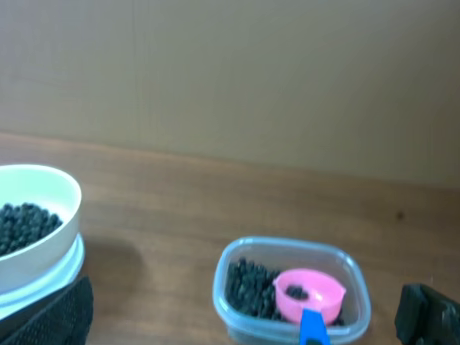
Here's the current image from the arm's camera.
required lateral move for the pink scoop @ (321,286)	right
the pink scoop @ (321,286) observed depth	379 millimeters
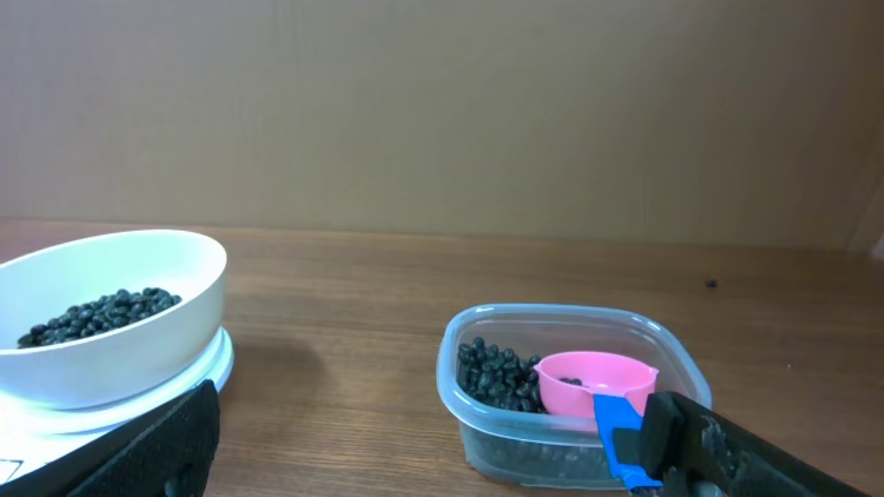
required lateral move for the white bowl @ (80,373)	left
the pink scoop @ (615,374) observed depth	315 millimeters
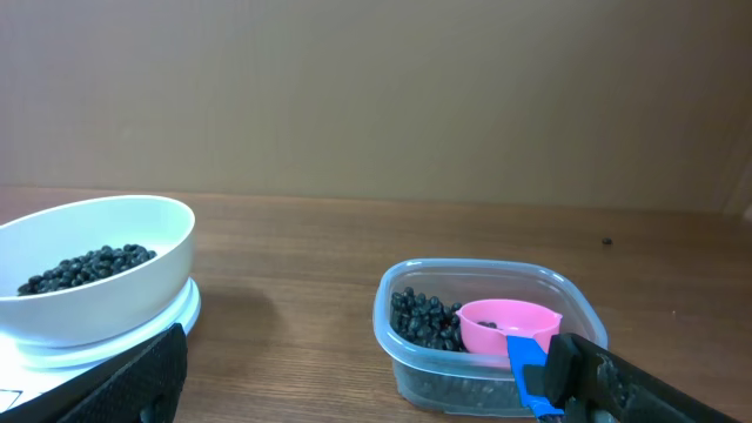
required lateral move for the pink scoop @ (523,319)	right
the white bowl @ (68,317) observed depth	257 millimeters
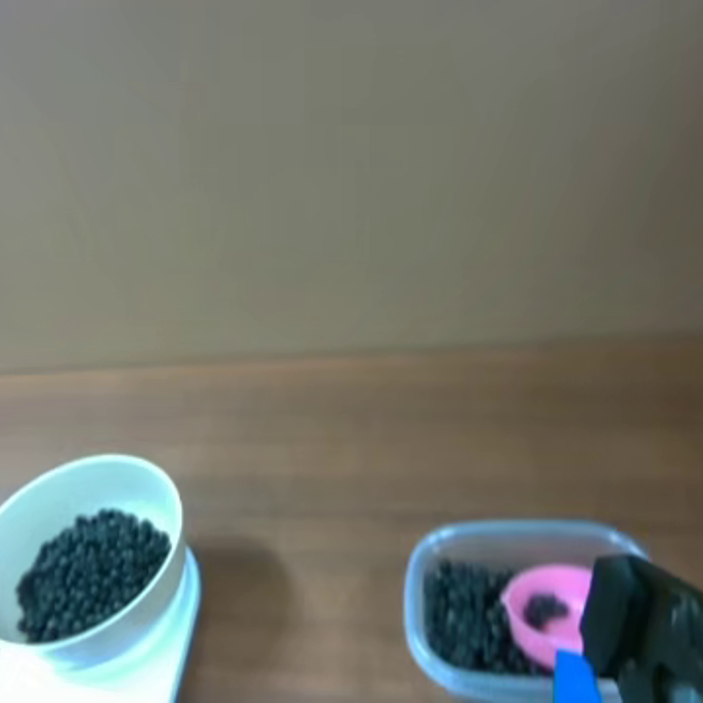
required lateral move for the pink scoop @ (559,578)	right
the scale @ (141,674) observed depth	460 millimeters
